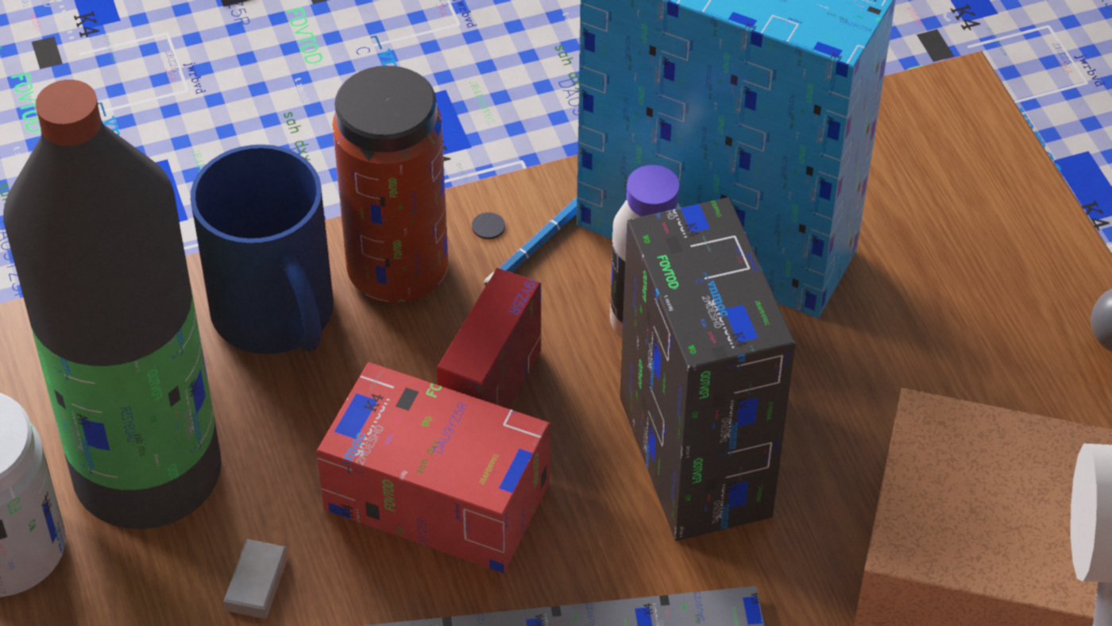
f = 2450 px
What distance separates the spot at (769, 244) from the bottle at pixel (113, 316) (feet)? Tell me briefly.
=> About 1.4 ft apart.
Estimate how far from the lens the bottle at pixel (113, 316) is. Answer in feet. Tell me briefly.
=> 4.1 ft from the camera.
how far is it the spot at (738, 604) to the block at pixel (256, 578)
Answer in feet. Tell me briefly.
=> About 0.9 ft.
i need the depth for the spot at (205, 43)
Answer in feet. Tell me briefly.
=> About 9.5 ft.
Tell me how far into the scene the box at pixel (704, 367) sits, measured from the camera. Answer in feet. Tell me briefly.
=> Close to 4.2 ft.
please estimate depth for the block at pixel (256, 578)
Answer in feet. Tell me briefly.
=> It's 4.5 ft away.
